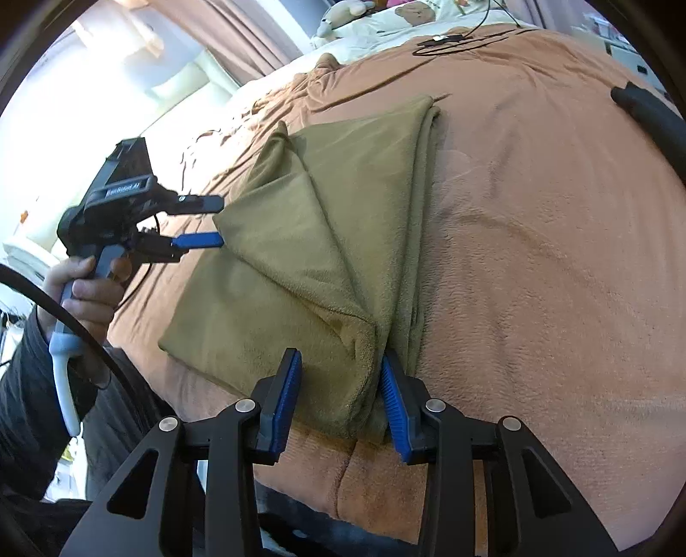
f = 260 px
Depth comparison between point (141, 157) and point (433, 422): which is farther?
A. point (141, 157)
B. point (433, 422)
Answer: A.
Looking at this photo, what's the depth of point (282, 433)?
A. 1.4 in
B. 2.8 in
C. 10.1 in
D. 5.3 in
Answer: B.
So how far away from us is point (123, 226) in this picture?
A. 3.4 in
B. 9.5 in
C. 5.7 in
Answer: C.
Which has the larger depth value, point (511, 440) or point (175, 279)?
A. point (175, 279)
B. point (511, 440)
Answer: A.
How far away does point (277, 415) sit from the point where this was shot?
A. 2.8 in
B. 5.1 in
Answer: A.
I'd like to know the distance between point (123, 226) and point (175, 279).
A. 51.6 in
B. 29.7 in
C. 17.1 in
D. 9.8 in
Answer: D.
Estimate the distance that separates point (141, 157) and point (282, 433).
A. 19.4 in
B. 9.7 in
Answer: B.
